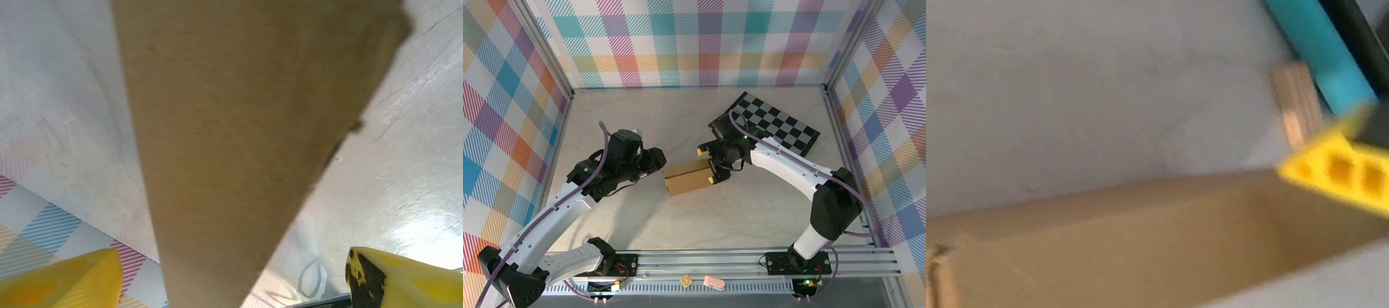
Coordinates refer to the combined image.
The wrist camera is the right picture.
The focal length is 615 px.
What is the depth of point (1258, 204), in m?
0.238
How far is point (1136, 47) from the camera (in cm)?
39.0
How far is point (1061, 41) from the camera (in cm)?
35.9
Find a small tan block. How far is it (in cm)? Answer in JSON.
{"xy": [1293, 101], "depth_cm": 45.2}
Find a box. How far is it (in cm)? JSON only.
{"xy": [1079, 260], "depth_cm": 18.9}
